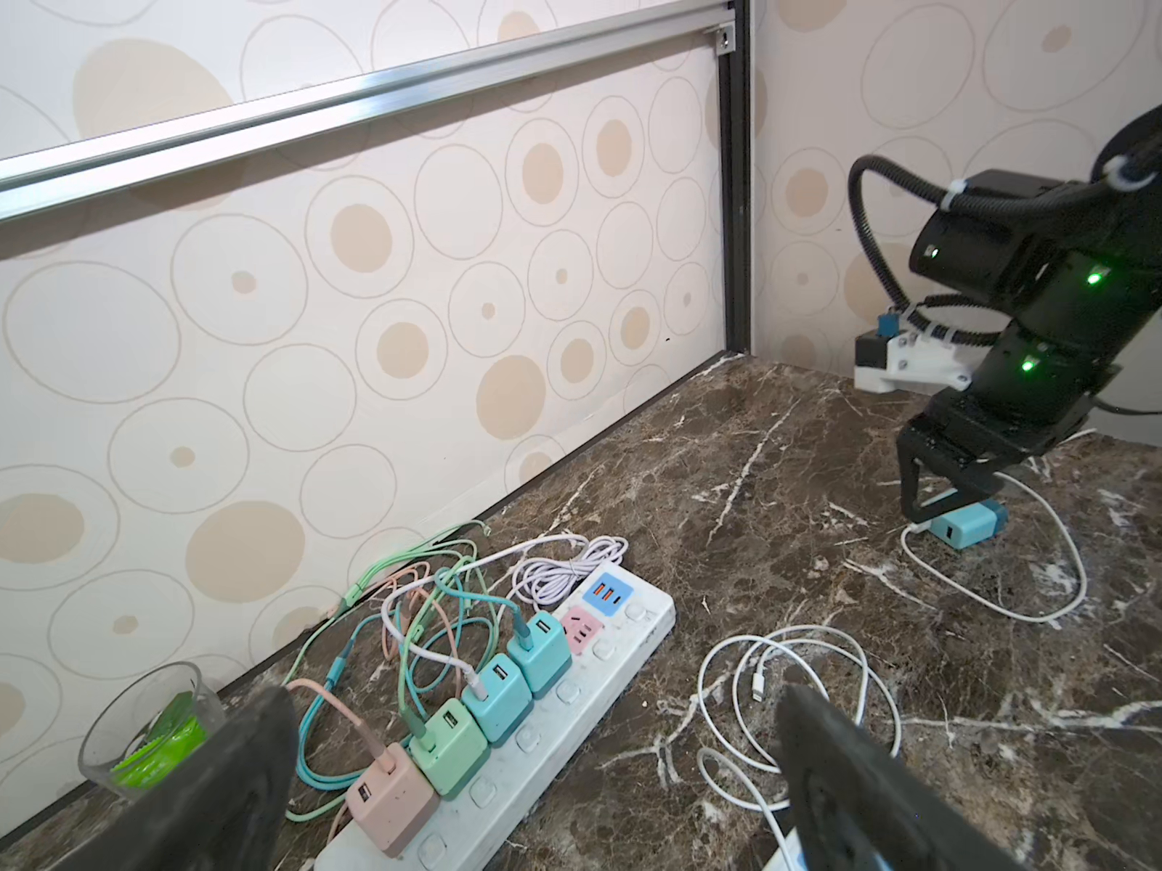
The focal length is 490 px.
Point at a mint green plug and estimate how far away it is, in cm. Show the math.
Location: (451, 742)
Opposite edges: (426, 723), (475, 773)
Size in the image = sqrt((475 - 426)^2 + (773 - 723)^2) = 70 px
Physical size ≈ 4.7 cm
Distance = focal length * physical size / size in the image = 490 * 4.7 / 70 = 32.9 cm
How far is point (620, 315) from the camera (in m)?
0.70
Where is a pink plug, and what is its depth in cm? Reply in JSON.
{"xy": [386, 799], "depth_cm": 29.2}
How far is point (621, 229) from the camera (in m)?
0.66
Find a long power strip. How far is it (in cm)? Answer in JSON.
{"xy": [526, 762], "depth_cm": 33.3}
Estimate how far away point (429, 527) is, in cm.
61.2
